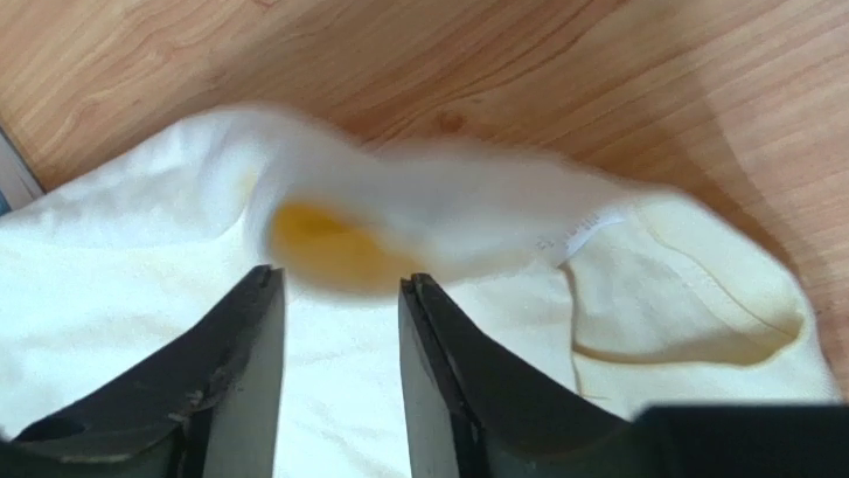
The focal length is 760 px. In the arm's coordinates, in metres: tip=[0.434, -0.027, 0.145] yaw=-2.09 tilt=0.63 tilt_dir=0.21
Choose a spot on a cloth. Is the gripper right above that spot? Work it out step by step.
Cloth: at (591, 268)
Spot straight below the gripper: (510, 107)
Gap right in the picture ≈ 0.033 m
Gap up in the picture ≈ -0.055 m
Picture right, in the arm's axes = (cos(yaw), sin(yaw)) = (cos(-2.09), sin(-2.09)) = (-0.496, -0.868)
Picture up, in the arm's axes = (-sin(yaw), cos(yaw)) = (0.868, -0.496)
Move = gap right × picture right + gap up × picture up = 0.033 × (-0.496, -0.868) + (-0.055) × (0.868, -0.496) = (-0.064, -0.001) m
New position = tip + move = (0.434, -0.027) + (-0.064, -0.001) = (0.370, -0.028) m
Length of the move = √((-0.064)² + (-0.001)²) = 0.064 m
Lined up (within 0.02 m)? 0.064 ≥ 0.02, so no
